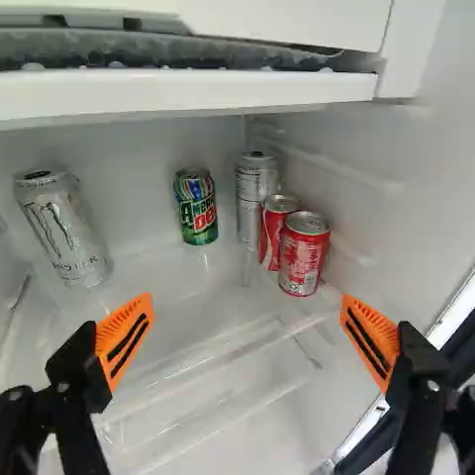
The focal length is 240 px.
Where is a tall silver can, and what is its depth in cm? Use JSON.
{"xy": [255, 198], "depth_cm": 34.6}
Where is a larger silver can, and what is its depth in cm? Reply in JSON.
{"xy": [64, 231], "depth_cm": 27.6}
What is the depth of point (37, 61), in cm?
8.9
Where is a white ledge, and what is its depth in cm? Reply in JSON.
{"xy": [149, 91], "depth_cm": 10.6}
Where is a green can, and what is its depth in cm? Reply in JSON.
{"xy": [197, 208], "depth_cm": 36.9}
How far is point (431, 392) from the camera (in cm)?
10.0
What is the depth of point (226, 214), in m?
0.454
